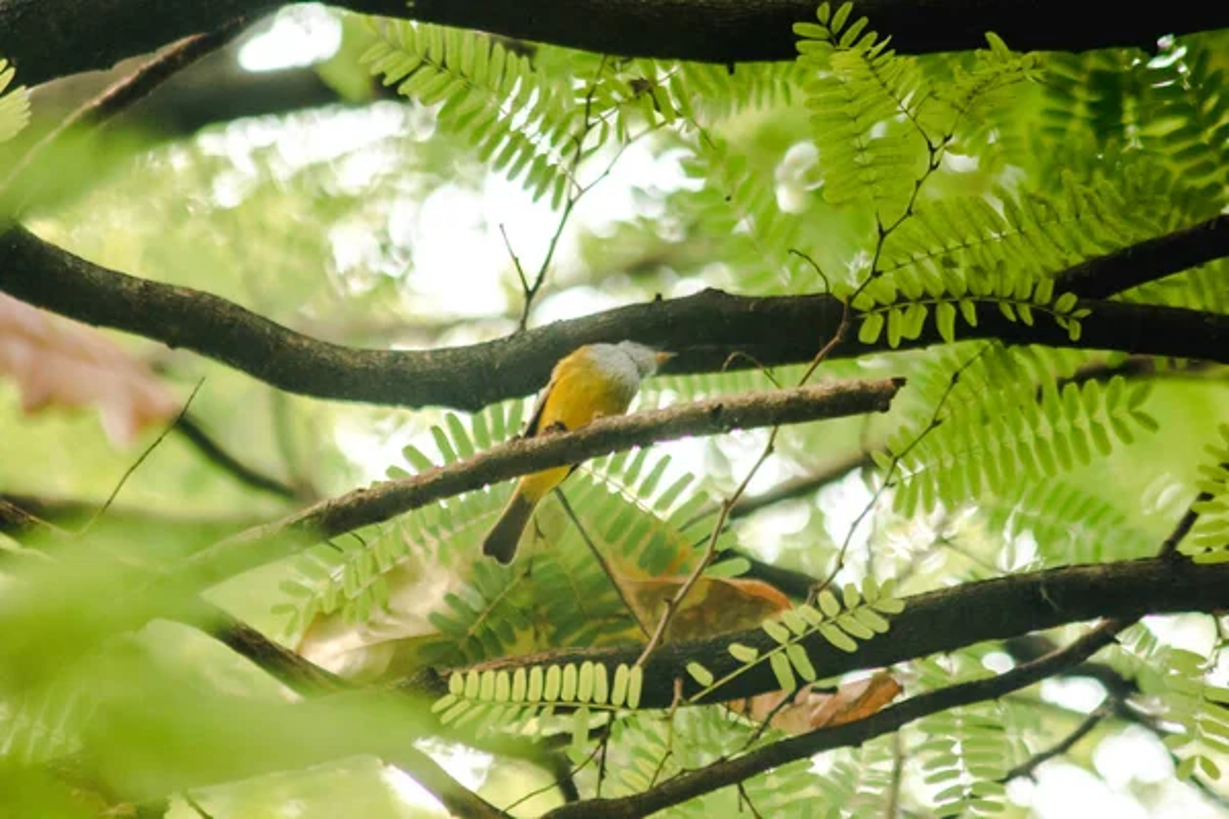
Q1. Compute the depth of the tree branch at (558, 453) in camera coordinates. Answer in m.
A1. 0.778 m

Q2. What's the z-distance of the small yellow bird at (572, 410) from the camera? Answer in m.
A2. 1.069 m

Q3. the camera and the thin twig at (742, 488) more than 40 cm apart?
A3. yes

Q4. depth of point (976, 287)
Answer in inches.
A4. 33.1 in

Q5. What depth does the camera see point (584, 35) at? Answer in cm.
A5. 83.4 cm

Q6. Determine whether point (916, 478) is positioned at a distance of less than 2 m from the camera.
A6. yes

